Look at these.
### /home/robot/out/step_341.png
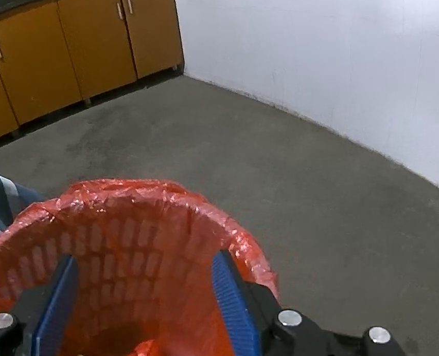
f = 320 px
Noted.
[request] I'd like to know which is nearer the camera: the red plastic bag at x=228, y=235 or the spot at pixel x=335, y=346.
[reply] the spot at pixel x=335, y=346
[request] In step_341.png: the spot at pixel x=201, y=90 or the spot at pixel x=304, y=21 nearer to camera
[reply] the spot at pixel x=304, y=21
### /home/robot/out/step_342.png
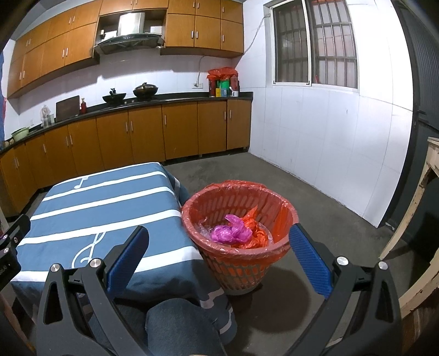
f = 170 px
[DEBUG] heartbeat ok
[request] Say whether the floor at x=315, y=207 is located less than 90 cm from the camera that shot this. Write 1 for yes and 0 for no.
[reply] 0
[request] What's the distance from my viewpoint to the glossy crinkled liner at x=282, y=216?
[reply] 43 cm
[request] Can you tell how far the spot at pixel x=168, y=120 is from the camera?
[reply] 174 cm
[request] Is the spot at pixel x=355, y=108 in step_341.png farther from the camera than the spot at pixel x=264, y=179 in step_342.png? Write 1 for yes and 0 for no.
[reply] 0
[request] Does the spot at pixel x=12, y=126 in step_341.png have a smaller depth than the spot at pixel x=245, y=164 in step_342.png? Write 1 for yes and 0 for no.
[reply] 1
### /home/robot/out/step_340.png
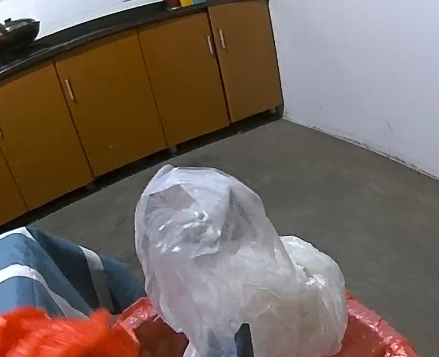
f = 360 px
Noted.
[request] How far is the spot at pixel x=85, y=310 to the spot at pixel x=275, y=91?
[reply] 180 cm
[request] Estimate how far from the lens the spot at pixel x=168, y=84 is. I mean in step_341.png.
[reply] 199 cm
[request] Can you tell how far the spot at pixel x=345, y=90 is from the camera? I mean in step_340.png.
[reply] 161 cm
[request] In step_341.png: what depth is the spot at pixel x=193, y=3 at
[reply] 171 cm
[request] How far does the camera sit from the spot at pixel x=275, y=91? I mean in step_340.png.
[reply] 207 cm
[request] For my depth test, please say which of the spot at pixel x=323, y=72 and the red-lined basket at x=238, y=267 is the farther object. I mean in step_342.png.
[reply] the spot at pixel x=323, y=72
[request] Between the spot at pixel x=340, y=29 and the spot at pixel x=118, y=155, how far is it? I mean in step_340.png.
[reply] 123 cm
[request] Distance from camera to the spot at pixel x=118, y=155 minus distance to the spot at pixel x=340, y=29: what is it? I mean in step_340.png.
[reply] 29 cm
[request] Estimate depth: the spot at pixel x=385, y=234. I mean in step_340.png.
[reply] 107 cm
